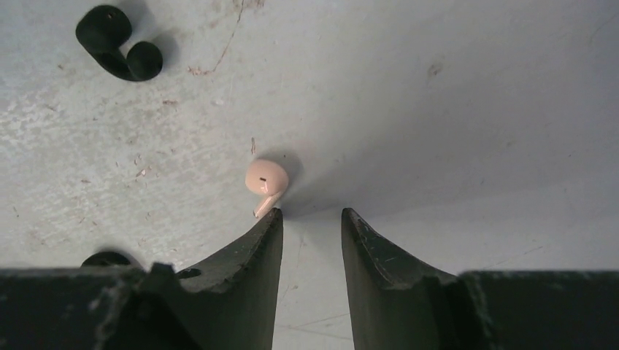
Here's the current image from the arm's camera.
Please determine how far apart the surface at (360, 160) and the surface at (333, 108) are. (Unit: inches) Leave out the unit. 1.0
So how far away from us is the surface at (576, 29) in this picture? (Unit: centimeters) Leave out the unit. 10.6
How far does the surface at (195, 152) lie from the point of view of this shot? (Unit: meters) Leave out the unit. 0.137
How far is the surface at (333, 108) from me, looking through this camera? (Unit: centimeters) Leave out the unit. 12.4
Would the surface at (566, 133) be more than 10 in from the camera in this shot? no
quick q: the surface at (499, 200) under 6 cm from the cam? no
